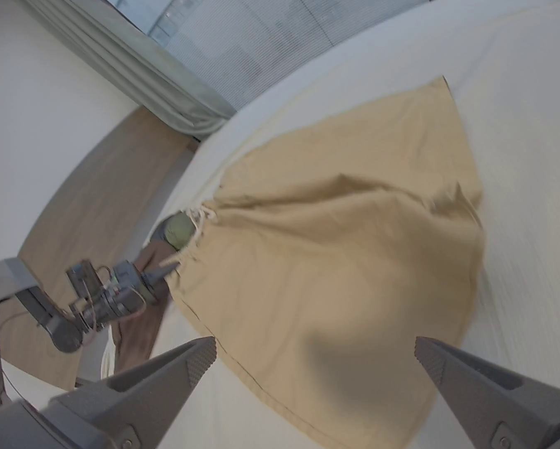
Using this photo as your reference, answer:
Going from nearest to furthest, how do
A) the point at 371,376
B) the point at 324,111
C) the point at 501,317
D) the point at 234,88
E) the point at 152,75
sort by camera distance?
the point at 501,317 < the point at 371,376 < the point at 324,111 < the point at 152,75 < the point at 234,88

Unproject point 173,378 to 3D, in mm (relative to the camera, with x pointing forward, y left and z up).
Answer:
(62, 39, -52)

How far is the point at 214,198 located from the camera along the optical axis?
38.7cm

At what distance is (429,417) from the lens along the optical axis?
0.078 m

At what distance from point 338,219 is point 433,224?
89 millimetres

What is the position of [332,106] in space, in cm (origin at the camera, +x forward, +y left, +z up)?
(38.2, -9.8, 23.3)

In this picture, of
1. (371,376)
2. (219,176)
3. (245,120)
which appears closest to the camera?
(371,376)

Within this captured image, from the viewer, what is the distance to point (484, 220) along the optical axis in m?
0.112

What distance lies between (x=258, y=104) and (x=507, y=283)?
1066 millimetres

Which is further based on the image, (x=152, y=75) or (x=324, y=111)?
(x=152, y=75)

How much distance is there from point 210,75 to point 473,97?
4.545 ft

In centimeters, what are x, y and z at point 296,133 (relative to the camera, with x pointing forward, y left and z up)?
(37.9, -2.8, 16.7)

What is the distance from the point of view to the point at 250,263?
280mm

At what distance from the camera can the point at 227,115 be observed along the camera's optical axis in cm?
123.6

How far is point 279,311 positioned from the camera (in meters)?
0.206

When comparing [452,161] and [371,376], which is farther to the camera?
[452,161]

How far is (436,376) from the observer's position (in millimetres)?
61

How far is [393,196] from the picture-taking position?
13.7cm

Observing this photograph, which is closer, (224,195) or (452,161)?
(452,161)

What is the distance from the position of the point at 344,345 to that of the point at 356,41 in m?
0.974

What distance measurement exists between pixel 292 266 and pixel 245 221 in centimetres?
11.1

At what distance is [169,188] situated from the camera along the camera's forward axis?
1117 millimetres

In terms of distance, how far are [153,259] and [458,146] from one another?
641mm
